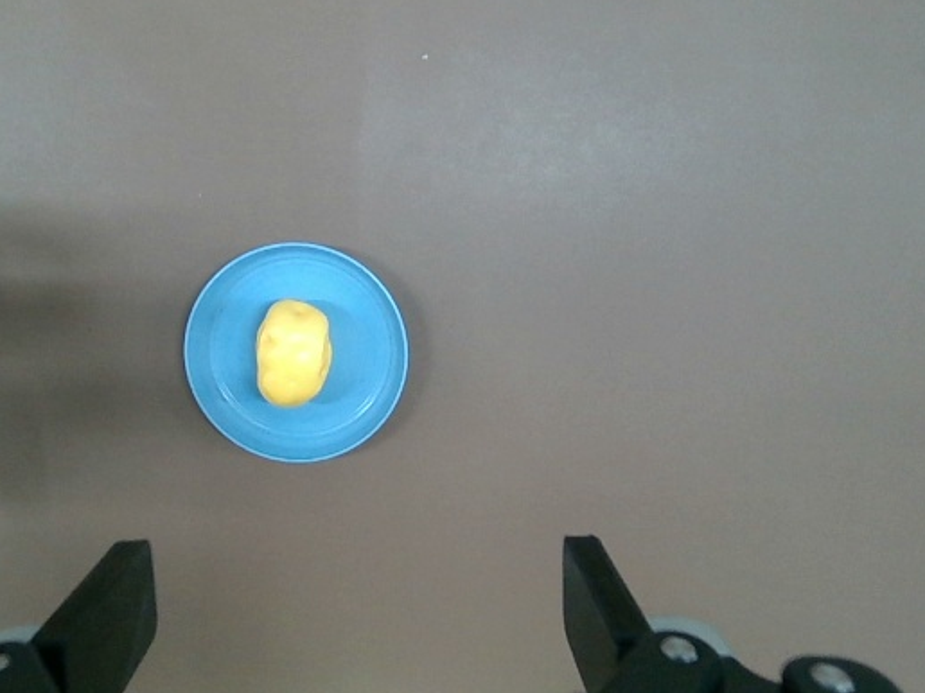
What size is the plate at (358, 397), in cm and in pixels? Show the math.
Actual size: about 19.7 cm
Opposite edges: (185, 352), (406, 352)
Size in pixels = 406 - 185 = 221 px
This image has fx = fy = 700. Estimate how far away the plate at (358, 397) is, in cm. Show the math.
Distance = focal length * actual size / size in pixels = 700 * 19.7 / 221 = 62.4 cm
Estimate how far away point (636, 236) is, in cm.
62.3
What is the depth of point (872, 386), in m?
0.639
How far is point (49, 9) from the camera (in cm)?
60.2
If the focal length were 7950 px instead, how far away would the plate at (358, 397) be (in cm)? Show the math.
Distance = focal length * actual size / size in pixels = 7950 * 19.7 / 221 = 708.7 cm
